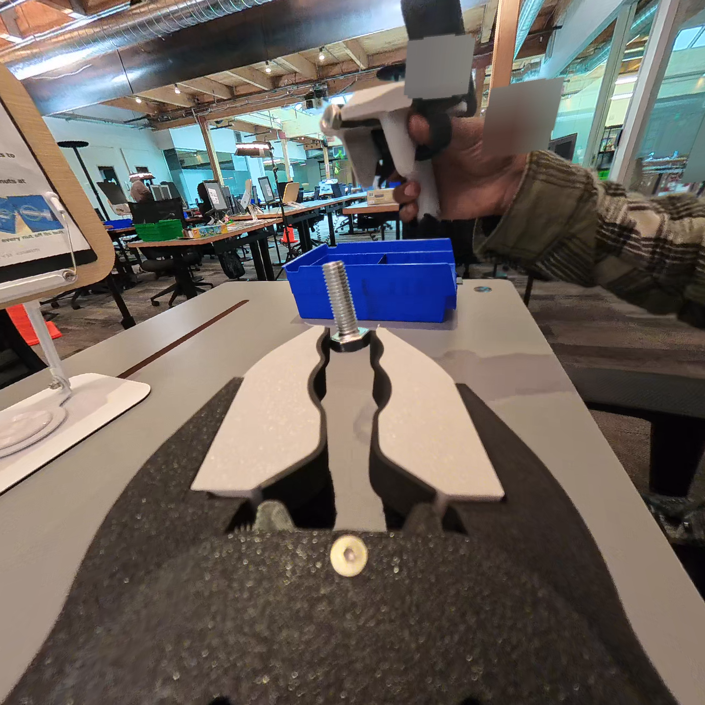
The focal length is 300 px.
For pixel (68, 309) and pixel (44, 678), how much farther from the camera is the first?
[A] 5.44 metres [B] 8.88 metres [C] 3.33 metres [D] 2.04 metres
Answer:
[C]
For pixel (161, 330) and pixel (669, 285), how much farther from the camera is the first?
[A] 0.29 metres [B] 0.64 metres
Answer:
[A]
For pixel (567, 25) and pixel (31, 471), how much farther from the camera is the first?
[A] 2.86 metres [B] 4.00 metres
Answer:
[B]
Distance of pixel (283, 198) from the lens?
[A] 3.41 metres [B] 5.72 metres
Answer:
[A]
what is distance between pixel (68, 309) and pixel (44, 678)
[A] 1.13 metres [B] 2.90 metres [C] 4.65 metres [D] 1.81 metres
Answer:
[C]
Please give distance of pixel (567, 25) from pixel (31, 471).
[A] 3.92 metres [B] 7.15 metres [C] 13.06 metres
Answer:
[B]
